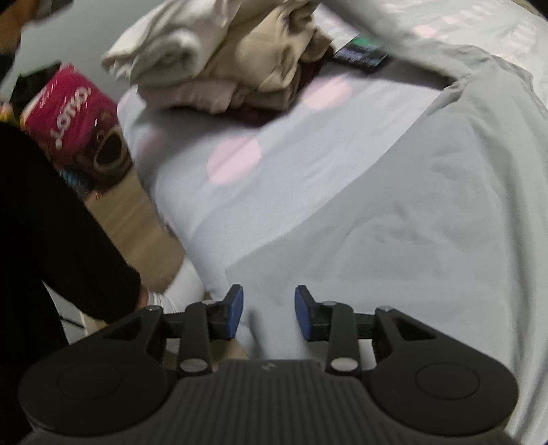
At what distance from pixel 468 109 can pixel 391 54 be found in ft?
0.487

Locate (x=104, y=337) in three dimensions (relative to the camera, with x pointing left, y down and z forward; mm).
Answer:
(51, 33, 63)

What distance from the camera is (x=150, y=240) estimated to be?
89.1 centimetres

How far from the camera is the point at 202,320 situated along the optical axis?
0.274 ft

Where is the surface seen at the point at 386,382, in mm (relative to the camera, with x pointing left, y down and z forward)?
(-27, 35, 48)

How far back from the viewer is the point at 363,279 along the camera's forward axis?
0.185 m

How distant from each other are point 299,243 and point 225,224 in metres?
0.081

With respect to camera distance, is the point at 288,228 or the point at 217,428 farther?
the point at 288,228

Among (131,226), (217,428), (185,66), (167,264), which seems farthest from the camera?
(131,226)

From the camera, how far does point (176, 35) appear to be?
0.202 metres

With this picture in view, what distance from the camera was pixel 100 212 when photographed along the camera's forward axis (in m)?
1.098

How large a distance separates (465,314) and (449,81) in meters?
0.296

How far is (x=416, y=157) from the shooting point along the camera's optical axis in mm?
212

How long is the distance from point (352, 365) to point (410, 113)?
10.98 inches

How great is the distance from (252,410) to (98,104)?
124.2 cm

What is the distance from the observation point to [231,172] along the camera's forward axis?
0.276 m

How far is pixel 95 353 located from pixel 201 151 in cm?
29.2

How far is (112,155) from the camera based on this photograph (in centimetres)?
97.9

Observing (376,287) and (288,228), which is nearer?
(376,287)

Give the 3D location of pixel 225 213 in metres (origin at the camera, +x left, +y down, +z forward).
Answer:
(0.046, -0.018, 0.257)

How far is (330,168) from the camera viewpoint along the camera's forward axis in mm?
236

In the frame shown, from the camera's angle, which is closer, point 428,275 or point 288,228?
point 428,275

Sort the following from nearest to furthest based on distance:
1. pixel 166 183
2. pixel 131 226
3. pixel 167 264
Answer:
pixel 166 183, pixel 167 264, pixel 131 226
